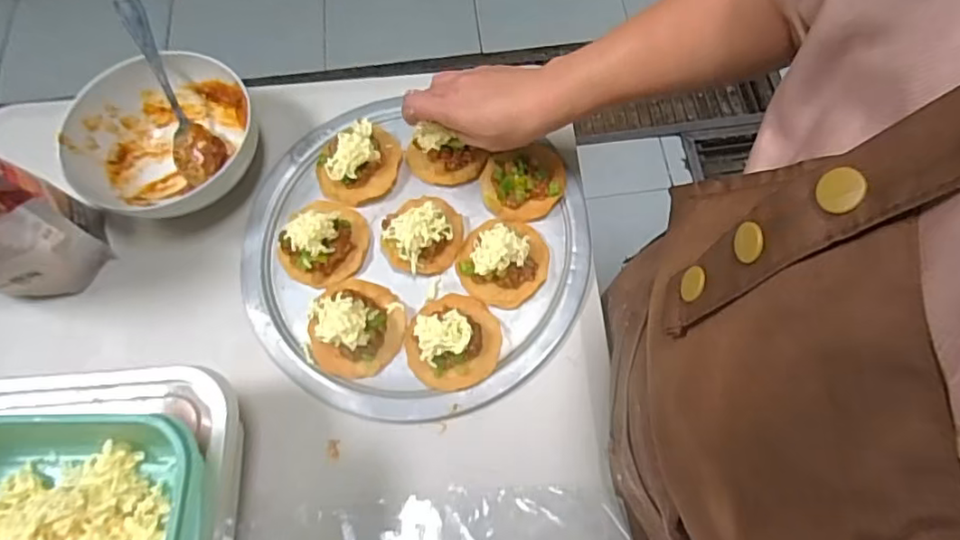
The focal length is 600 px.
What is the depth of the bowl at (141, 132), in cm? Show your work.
Opposite edges: (58, 134), (259, 134)
True span ≈ 18.6 cm
Apparent span = 259 - 58 = 201 px
Depth = focal length * true span / apparent span = 600 * 18.6 / 201 = 55.5 cm
